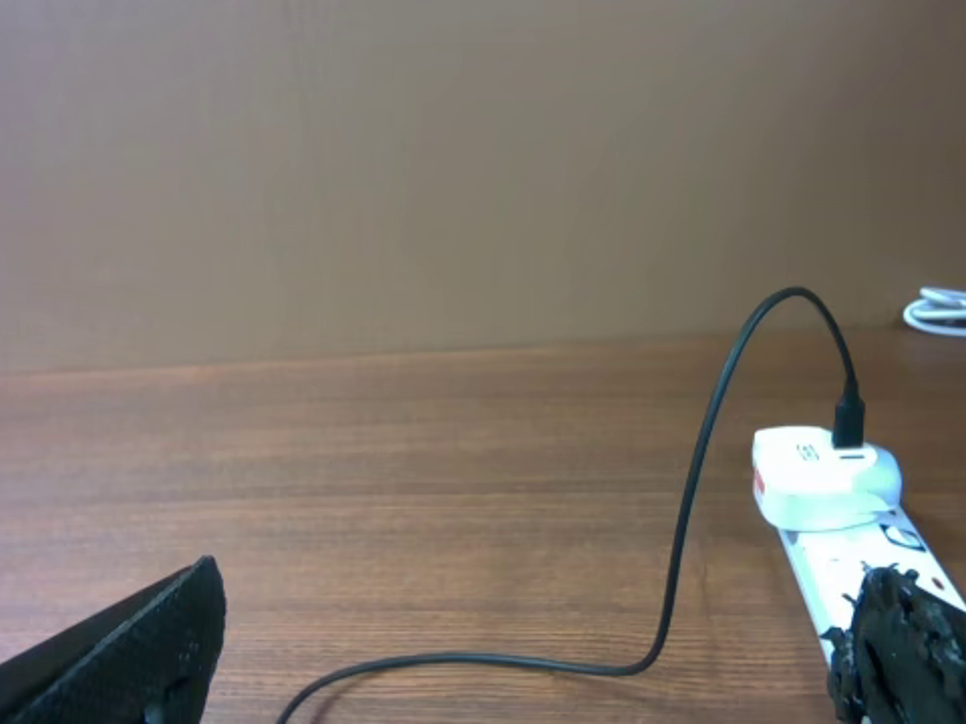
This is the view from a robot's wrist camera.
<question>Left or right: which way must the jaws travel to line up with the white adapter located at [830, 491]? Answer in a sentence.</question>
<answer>The white adapter located at [830, 491] is positioned to the gripper's right.</answer>
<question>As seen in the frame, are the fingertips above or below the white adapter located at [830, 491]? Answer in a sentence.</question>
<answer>The fingertips appear below the white adapter located at [830, 491] in the frame.</answer>
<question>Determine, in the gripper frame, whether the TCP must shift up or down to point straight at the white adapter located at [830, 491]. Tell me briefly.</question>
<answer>Shift down.</answer>
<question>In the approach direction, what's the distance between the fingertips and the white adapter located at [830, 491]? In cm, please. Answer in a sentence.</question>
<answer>The fingertips would come level with the white adapter located at [830, 491] after a forward move of 19.8 cm.</answer>
